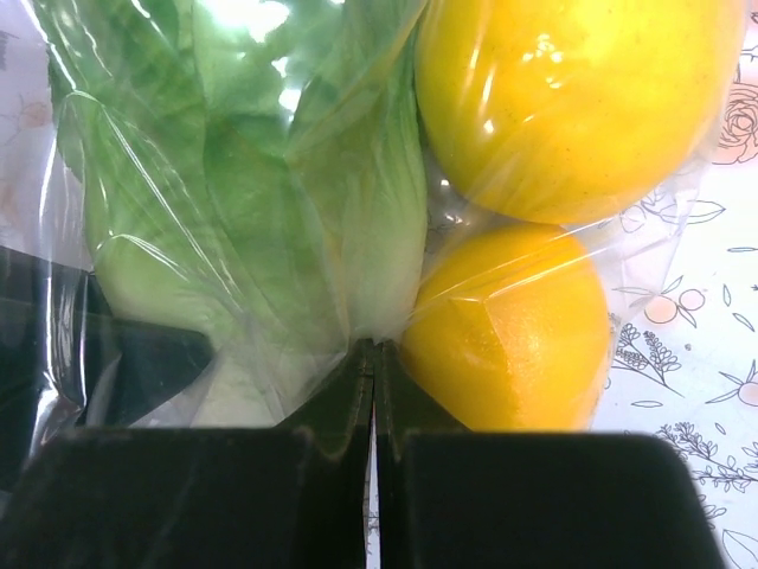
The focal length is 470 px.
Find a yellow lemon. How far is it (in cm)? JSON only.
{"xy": [506, 340], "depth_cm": 11.9}
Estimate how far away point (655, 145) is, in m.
0.114
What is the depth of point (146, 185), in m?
0.154
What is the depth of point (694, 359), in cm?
17.4
